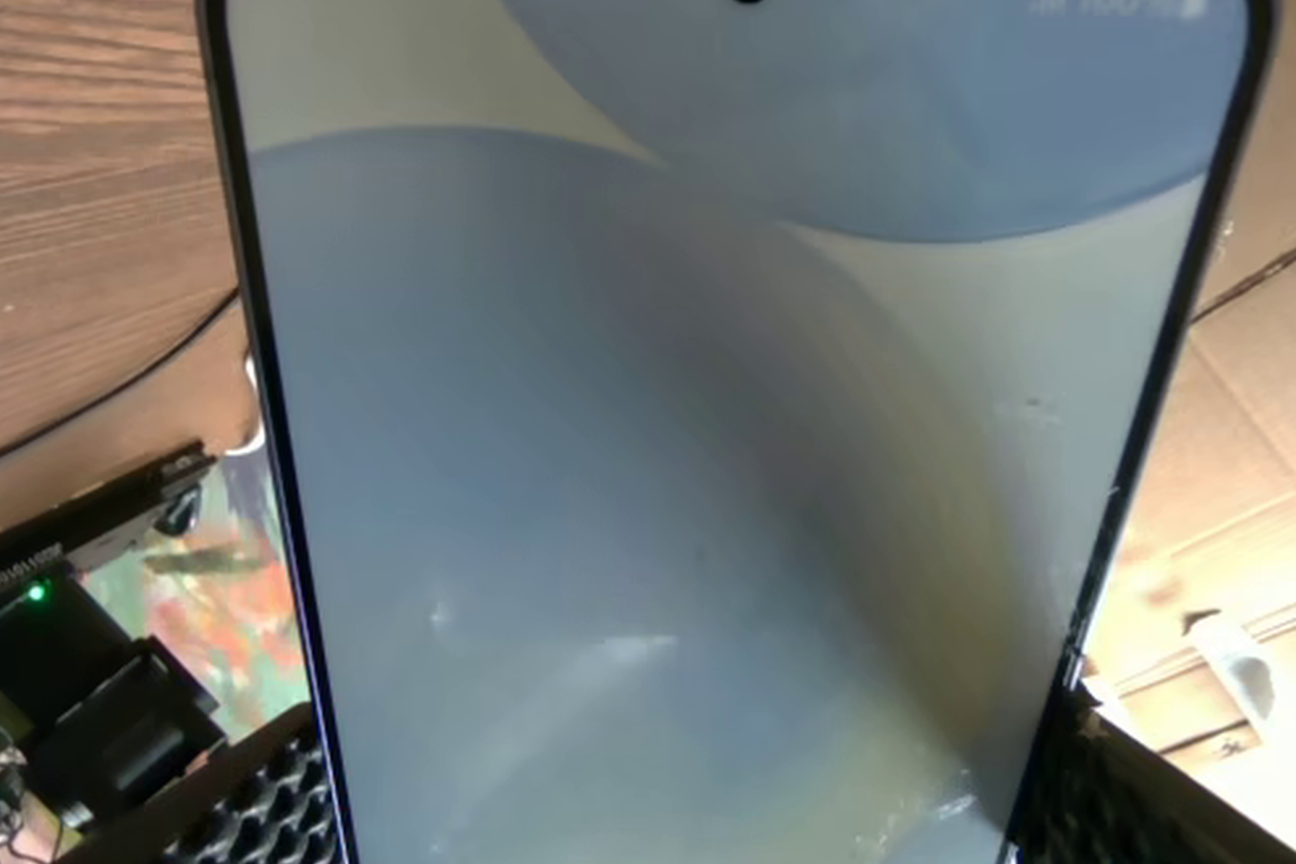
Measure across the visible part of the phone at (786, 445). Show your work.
Real size ≈ 7.5 cm
Edge pixels: (270, 445), (1145, 445)
Size in pixels = 1145 - 270 = 875 px
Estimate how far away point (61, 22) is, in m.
0.206
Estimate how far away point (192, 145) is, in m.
0.288
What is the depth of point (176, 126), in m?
0.272
